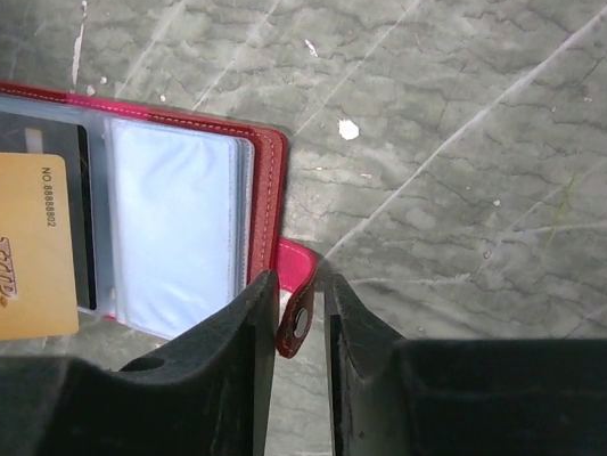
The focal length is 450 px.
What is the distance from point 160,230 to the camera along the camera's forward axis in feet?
0.597

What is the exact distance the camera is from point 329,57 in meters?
0.150

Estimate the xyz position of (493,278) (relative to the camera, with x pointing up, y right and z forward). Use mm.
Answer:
(-18, 66, 153)

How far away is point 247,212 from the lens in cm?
16.8

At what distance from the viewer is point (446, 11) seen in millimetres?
134

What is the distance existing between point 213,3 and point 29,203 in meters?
0.101

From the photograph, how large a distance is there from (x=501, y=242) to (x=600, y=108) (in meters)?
0.049

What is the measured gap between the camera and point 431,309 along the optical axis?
0.164m

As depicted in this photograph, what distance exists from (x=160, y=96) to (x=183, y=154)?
29 mm

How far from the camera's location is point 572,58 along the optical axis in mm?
126

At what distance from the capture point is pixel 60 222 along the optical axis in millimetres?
179

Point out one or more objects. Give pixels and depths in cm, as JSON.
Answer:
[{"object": "gold VIP card", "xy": [3, 253], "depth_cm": 17.6}, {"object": "red card holder", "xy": [270, 184], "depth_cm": 16.6}]

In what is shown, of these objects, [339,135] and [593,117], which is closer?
[593,117]

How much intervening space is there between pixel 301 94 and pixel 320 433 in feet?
0.480

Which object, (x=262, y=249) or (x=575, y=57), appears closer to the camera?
(x=575, y=57)

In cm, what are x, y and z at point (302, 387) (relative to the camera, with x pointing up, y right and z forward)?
(-7.0, 0.0, 19.6)

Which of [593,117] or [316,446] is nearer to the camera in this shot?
[593,117]

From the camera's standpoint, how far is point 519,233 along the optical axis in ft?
0.476
